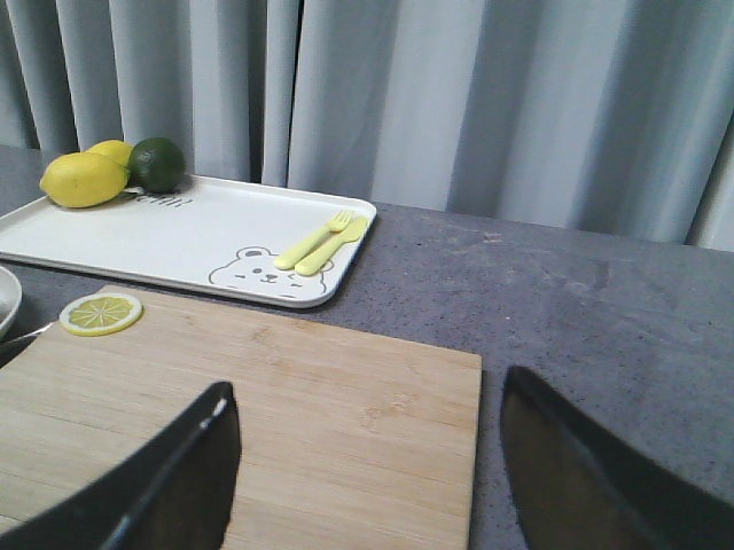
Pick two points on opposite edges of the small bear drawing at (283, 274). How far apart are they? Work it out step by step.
Real size ~ 10.2 cm
Endpoints: (228, 263), (323, 283)
Size in pixels = sqrt((323 - 228)**2 + (283 - 263)**2) = 97 px
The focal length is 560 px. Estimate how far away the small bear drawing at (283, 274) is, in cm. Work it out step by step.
Distance = focal length * real size / size in pixels = 560 * 10.2 / 97 = 58.9 cm
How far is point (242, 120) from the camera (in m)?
0.77
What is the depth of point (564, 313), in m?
0.54
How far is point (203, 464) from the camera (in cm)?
9.0
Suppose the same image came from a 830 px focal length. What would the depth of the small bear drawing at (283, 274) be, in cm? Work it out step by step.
Distance = focal length * real size / size in pixels = 830 * 10.2 / 97 = 87.3 cm
